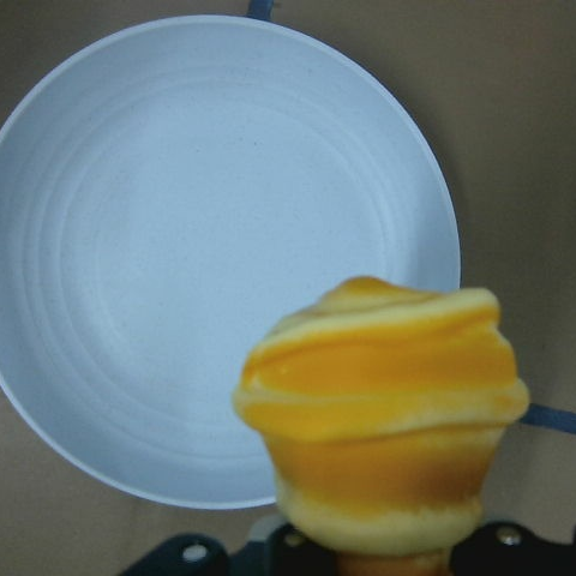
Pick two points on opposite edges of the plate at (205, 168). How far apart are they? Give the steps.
True size ≈ 19.7 cm
Opposite edges: (35, 430), (352, 62)
Size in the image = sqrt((352 - 35)^2 + (430 - 62)^2) = 486 px
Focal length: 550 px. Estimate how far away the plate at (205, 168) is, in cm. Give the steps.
Depth = focal length * true size / size in the image = 550 * 19.7 / 486 = 22.3 cm
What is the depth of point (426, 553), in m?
0.11
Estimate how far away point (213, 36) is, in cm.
22.0
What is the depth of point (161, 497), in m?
0.24
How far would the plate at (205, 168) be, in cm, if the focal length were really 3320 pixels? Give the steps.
Depth = focal length * true size / size in the image = 3320 * 19.7 / 486 = 134.6 cm
